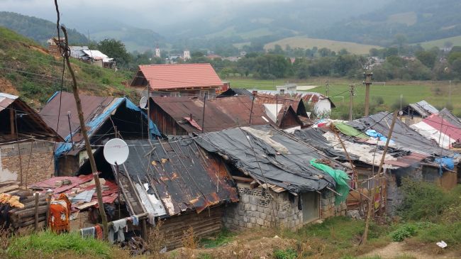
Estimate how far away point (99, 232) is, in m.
11.828
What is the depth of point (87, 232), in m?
11.516
